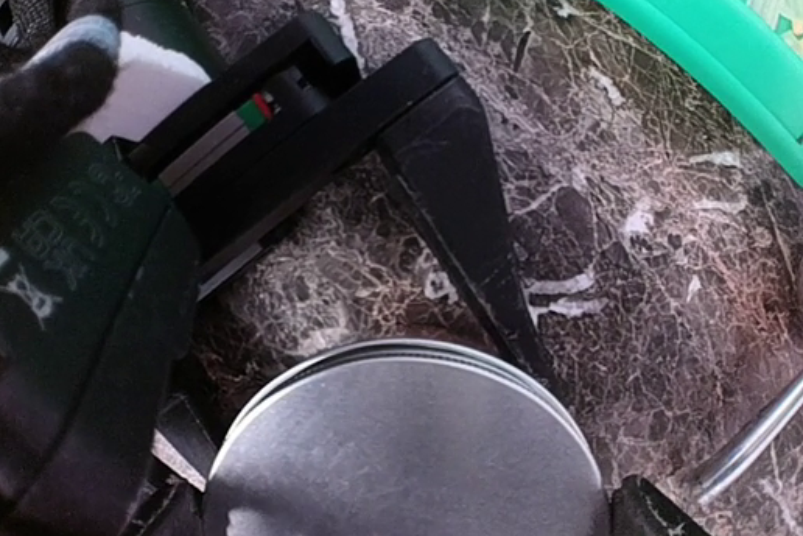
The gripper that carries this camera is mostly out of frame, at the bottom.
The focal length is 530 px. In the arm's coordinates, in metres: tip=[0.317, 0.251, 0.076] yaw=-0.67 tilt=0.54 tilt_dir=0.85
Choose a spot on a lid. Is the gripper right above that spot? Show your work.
Lid: at (402, 476)
Where the gripper would land: (404, 514)
Error right in the image ≈ -0.001 m
Error up in the image ≈ 0.009 m
Image right, in the arm's axes = (cos(yaw), sin(yaw)) = (cos(-0.67), sin(-0.67)) = (0.784, -0.621)
Image up, in the arm's axes = (-sin(yaw), cos(yaw)) = (0.621, 0.784)
Move = error right × image right + error up × image up = -0.001 × (0.784, -0.621) + 0.009 × (0.621, 0.784) = (0.005, 0.008) m
Target = tip + move = (0.317, 0.251) + (0.005, 0.008) = (0.322, 0.259) m
Length of the move = √(0.005² + 0.008²) = 0.009 m
Lined up (within 0.02 m)? 0.009 < 0.02, so yes
